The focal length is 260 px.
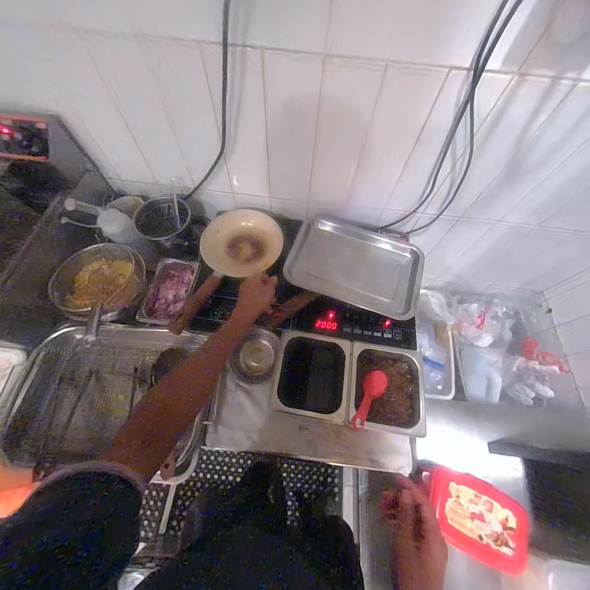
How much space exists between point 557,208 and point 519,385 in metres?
0.555

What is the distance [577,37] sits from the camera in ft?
1.205

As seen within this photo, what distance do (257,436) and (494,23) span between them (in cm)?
81.8

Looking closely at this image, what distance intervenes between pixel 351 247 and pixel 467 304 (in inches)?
24.90

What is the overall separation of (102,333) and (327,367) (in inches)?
20.77

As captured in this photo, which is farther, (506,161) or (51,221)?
(51,221)

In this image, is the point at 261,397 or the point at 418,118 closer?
the point at 418,118

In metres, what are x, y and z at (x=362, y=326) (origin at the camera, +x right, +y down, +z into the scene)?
(0.159, 0.075, 0.607)

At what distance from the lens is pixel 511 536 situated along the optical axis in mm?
428

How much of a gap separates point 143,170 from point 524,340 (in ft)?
4.506

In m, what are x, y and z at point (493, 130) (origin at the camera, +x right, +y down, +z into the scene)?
(0.376, -0.311, 0.484)

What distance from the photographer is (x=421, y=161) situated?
0.550 meters

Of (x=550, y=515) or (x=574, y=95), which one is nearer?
(x=574, y=95)

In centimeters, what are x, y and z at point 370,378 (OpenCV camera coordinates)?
(16.6, 18.4, 56.3)

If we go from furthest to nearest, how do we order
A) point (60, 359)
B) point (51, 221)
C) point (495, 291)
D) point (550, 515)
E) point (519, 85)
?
point (495, 291)
point (51, 221)
point (60, 359)
point (550, 515)
point (519, 85)

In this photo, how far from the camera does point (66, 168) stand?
0.592 metres

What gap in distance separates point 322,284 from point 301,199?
0.239 m

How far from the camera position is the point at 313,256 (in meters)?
0.634

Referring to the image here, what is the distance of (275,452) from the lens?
56.8 cm

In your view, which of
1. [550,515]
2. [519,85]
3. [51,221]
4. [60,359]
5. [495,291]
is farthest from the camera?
[495,291]

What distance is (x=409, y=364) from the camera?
57.8 centimetres

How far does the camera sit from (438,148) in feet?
1.700

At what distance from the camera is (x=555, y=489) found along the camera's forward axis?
461 mm
